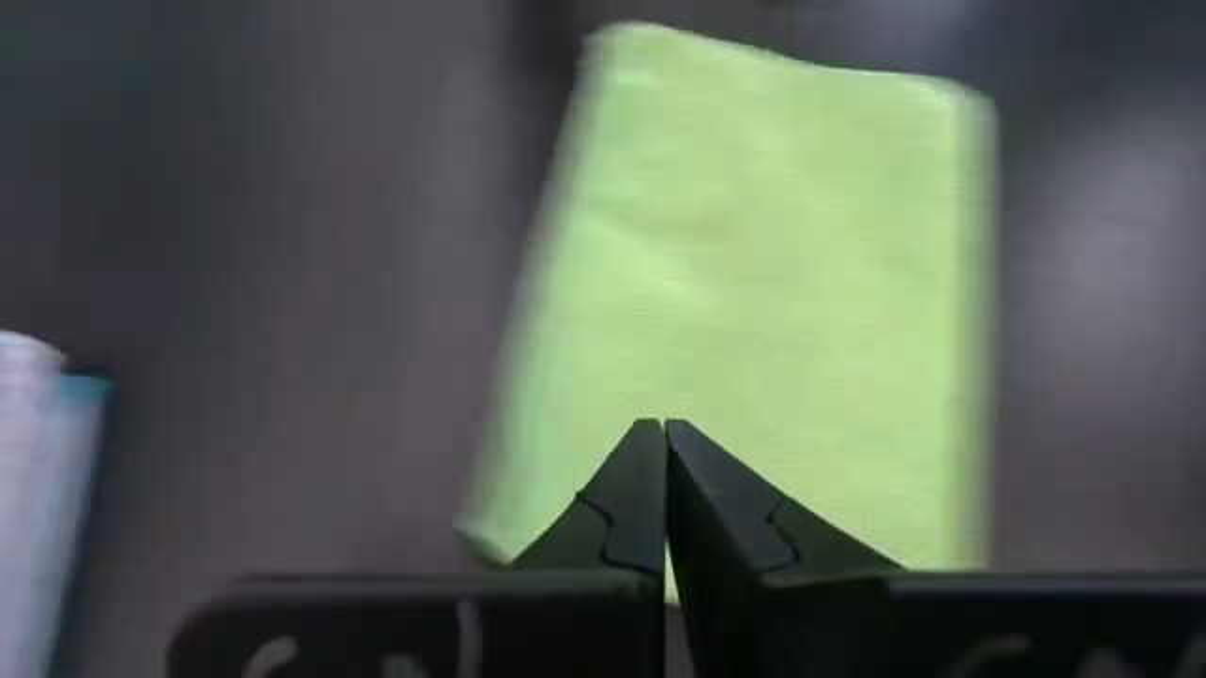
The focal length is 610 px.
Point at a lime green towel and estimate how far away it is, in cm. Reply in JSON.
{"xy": [756, 290], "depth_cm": 21.4}
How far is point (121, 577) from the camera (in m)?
0.163
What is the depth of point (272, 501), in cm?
17.4
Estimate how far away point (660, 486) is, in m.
0.078
